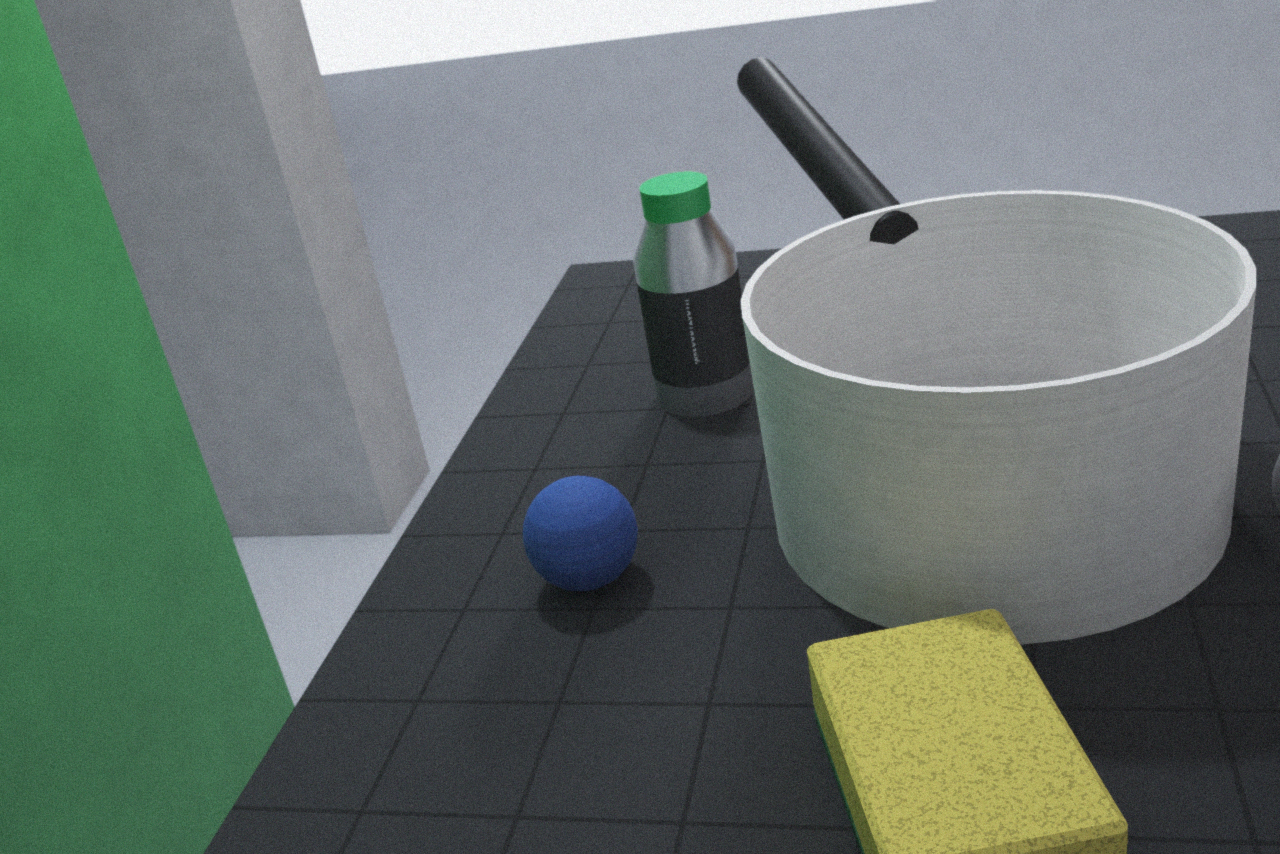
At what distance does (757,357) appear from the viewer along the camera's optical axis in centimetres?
43.8

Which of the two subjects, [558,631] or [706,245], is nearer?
[558,631]

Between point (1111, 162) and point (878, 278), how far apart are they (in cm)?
271.9

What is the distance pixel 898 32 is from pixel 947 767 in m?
4.430

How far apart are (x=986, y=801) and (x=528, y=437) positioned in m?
0.323

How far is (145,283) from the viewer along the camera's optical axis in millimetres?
1900

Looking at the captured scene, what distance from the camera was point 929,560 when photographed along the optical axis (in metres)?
0.413

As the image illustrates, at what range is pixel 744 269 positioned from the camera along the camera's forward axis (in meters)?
0.740

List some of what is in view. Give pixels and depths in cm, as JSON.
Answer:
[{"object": "ball", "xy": [580, 533], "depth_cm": 46.0}]

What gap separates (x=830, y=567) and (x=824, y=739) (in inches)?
2.90

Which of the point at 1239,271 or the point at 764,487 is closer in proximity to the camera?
the point at 1239,271

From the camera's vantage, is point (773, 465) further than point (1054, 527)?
Yes

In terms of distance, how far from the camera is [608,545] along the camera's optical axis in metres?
0.463

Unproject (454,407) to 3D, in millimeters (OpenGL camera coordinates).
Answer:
(-346, 36, -2412)

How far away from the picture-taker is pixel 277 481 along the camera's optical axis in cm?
203.7

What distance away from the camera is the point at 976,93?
3.657 m

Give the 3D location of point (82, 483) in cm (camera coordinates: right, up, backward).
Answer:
(-35.1, -3.6, -81.2)

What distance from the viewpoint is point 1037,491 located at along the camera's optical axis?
39.0 cm
